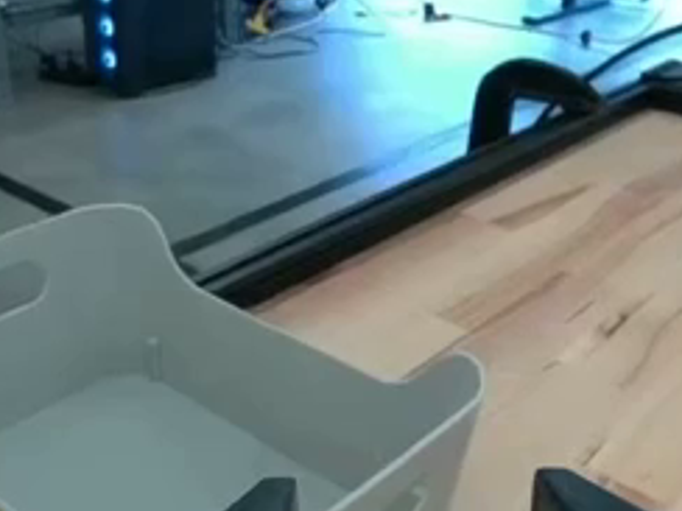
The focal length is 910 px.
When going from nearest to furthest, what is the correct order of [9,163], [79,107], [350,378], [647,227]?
[350,378]
[647,227]
[9,163]
[79,107]

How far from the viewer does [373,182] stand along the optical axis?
276.7 centimetres

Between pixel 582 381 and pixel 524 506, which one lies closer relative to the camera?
pixel 524 506

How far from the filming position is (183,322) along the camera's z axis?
0.37 metres

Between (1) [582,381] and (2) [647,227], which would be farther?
(2) [647,227]

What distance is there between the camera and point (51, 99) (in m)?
3.39

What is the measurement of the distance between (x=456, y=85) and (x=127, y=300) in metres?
3.46

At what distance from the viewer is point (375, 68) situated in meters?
3.88

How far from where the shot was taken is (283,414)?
345mm

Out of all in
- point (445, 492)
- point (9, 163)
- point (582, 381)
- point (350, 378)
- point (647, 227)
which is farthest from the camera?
point (9, 163)

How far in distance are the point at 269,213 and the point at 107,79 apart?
1.21 meters

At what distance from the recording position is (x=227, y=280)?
45.9 cm

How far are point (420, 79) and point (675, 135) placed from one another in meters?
3.06

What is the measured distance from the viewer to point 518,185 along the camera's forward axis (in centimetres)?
62.9

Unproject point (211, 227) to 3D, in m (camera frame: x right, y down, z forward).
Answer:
(-0.354, -0.071, 2.474)

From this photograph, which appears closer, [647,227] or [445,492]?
[445,492]

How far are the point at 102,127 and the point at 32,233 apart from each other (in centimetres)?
290.5

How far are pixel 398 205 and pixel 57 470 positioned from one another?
0.924ft

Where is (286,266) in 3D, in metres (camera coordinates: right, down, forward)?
(-0.030, 0.007, 0.488)

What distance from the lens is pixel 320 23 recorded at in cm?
444.0

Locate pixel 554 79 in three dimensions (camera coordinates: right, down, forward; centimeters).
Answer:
(16.5, -13.4, 72.1)

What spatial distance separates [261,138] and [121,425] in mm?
2757

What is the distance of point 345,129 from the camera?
319.4 centimetres
